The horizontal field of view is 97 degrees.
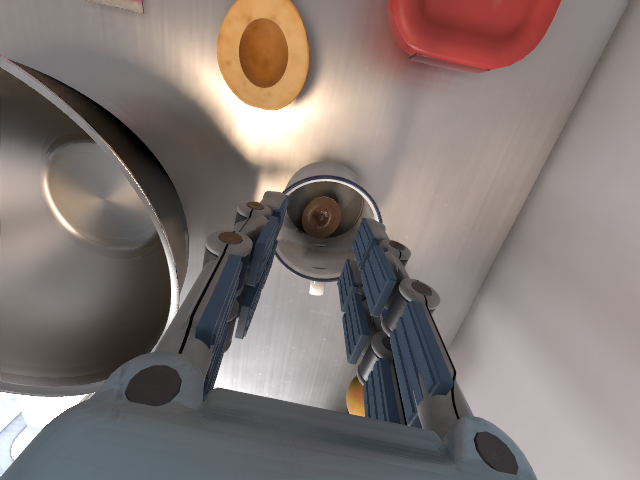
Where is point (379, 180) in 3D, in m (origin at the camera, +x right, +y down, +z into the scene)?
(0.058, -0.058, 0.277)

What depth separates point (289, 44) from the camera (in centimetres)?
20.0

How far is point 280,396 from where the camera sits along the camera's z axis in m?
0.416

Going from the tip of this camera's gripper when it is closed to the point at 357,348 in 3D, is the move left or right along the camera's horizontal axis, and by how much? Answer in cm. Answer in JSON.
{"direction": "right", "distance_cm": 1.9}

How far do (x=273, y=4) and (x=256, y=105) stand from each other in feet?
0.210

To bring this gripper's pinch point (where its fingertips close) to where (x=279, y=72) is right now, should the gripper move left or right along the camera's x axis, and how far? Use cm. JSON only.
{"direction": "left", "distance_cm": 2.8}

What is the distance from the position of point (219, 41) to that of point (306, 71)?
0.210 feet

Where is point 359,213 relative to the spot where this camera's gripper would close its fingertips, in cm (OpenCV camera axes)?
(4.4, -3.7, 14.0)

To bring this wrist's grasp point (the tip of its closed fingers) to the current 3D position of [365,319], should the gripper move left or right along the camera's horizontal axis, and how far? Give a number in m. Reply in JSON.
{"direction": "right", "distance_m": 0.023}

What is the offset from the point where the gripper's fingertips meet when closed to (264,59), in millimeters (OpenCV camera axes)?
(-40, -149, 69)

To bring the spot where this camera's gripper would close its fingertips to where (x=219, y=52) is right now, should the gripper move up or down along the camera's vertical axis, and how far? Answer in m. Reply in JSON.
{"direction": "up", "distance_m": 0.145}

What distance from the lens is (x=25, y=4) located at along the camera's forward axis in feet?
0.724

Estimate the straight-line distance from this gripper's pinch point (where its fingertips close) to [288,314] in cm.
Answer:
22.0

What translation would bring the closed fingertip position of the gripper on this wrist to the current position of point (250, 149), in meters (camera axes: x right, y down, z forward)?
(-0.062, -0.096, 0.117)

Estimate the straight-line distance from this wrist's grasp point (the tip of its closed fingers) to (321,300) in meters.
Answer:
0.201

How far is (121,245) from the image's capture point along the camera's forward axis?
0.309 meters

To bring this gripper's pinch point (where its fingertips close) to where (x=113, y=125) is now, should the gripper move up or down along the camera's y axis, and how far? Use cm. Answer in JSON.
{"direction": "up", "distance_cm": 8.2}

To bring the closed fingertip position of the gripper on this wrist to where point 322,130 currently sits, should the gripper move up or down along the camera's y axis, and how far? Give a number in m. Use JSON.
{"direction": "up", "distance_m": 0.110}

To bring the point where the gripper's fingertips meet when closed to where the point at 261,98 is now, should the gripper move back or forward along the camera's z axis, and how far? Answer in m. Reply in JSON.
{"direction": "forward", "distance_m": 0.066}

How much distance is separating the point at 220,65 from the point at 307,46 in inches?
2.55
